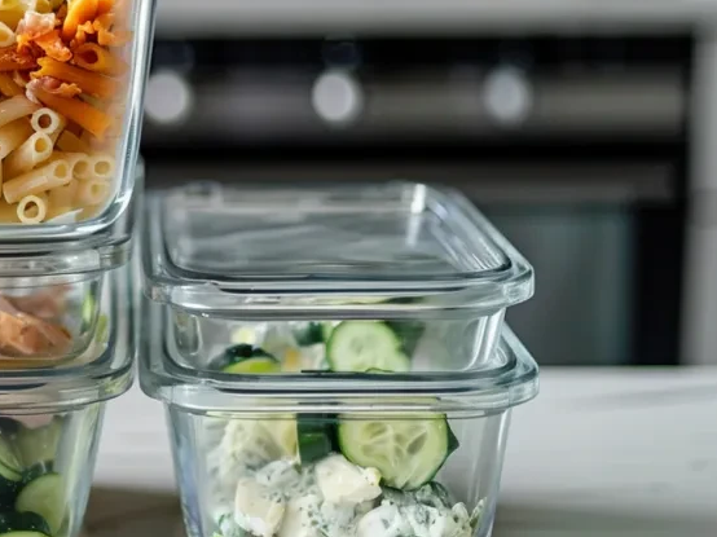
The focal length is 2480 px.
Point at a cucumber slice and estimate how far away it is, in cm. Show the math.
Pixel: (397, 448)
Opposite edges: (339, 441), (451, 453)
Span in the image = sqrt((451 - 339)^2 + (453 - 441)^2) = 113 px
Physical span: about 3.5 cm
Depth = focal length * physical span / span in the image = 2480 * 3.5 / 113 = 76.8 cm
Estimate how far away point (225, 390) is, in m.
0.777
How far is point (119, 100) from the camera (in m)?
0.805
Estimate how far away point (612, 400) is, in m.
1.001
